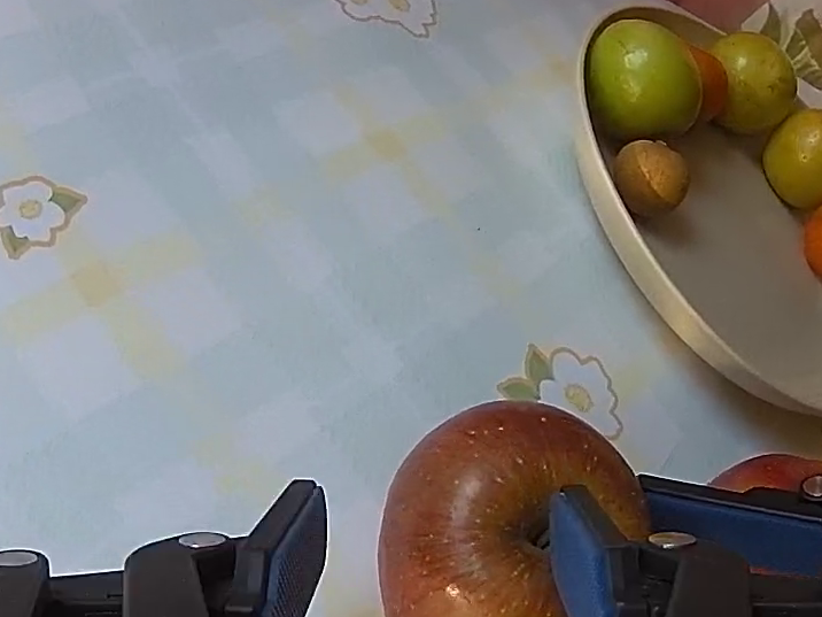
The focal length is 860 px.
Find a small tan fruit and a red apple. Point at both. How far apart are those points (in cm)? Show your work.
Small tan fruit: at (646, 171), depth ≈ 29.6 cm
Red apple: at (462, 550), depth ≈ 15.8 cm
Gap across the image ≈ 11.6 cm
Depth gap = 29.6 - 15.8 = 13.8 cm
Straight-line distance = sqrt(gap across the image^2 + depth gap^2) = sqrt(11.6^2 + 13.8^2) = 18.0 cm
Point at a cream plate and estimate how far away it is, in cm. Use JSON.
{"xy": [723, 270], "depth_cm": 32.7}
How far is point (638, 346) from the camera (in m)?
0.287
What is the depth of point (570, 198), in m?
0.305
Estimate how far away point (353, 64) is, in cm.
28.0
